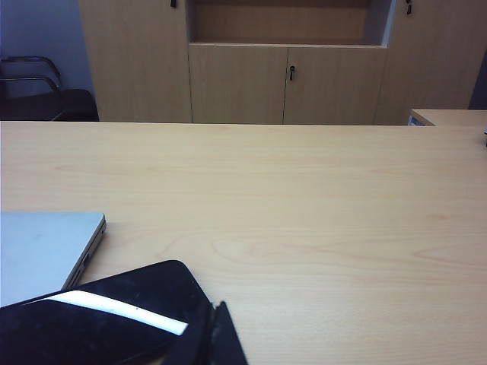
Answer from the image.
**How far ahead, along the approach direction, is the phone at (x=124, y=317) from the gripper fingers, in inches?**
Around 4.2 in to go.

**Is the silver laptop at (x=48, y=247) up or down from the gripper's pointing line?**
To aim directly at the silver laptop at (x=48, y=247), the end effector must shift, in its own frame, down.

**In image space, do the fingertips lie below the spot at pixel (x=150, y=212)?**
Yes.

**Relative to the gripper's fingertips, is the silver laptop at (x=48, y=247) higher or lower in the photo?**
In the photo, the silver laptop at (x=48, y=247) appears higher than the gripper's fingertips.

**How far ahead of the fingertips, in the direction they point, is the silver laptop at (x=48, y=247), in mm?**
Still 181 mm.

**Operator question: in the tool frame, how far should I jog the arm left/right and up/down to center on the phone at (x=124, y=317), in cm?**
Aligning the claw with the phone at (x=124, y=317) in gripper coordinates takes 8.7 cm to the left and 14.5 cm down.

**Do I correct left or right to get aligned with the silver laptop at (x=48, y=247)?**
Left, judging by the image.

